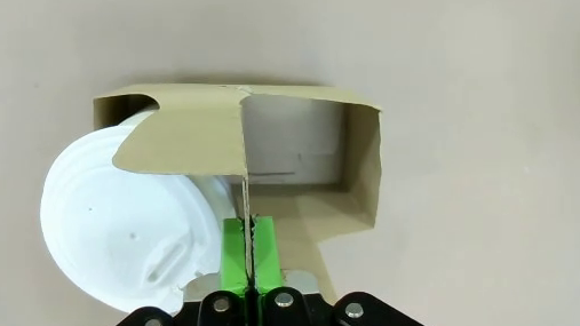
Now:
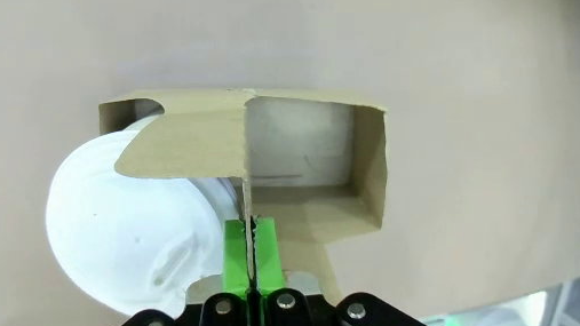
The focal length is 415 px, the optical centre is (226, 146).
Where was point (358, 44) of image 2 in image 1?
[555, 189]
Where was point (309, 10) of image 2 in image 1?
[528, 163]
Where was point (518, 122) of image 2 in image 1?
out of view
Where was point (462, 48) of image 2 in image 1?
out of view
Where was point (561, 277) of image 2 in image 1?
out of view
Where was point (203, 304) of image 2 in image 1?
on the gripper
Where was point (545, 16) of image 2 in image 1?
out of view
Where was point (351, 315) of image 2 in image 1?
on the gripper
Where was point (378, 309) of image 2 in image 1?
on the gripper
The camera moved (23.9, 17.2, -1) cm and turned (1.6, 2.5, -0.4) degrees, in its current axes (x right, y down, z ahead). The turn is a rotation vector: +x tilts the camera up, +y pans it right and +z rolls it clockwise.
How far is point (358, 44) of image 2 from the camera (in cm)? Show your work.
Match in image 1: (555, 189)
Lens distortion: too large to triangulate
Depth by eye ≈ 40.9 cm
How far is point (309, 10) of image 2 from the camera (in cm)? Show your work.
Match in image 1: (528, 163)
Lens distortion: too large to triangulate
Depth by eye ≈ 40.4 cm
